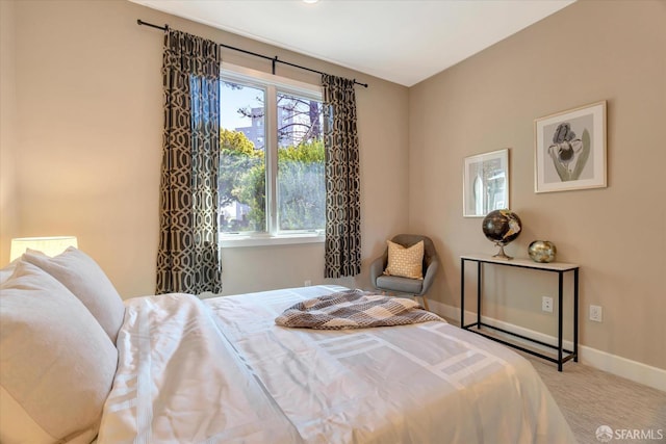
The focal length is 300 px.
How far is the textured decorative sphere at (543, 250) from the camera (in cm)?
252.7
